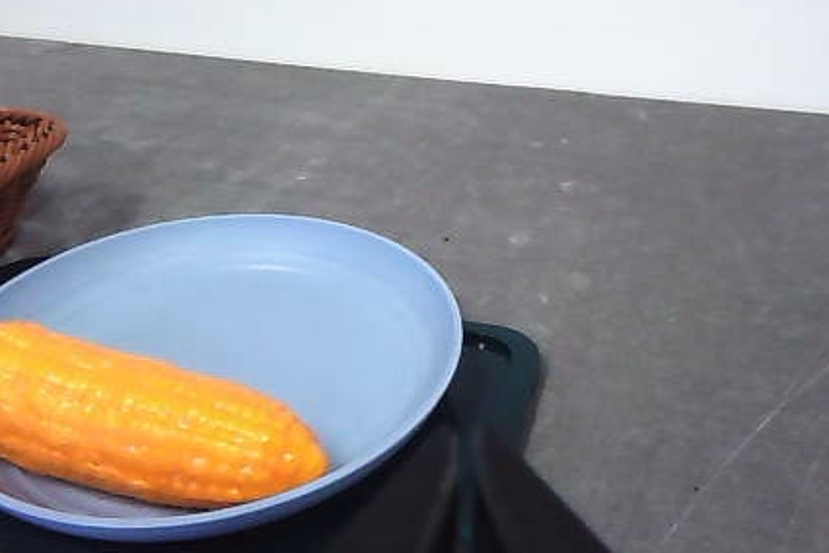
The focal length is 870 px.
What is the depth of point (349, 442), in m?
0.323
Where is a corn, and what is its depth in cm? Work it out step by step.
Location: (76, 409)
Opposite edges: (113, 492), (152, 359)
Size in pixels = √((152 − 113)² + (492 − 359)²) = 139 px
Real size ≈ 4.4 cm
Distance = focal length × real size ÷ size in pixels = 870 × 4.4 ÷ 139 = 27.5 cm
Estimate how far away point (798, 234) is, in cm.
50.9
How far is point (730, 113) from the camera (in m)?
0.699
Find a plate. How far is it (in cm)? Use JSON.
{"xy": [310, 310], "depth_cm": 39.8}
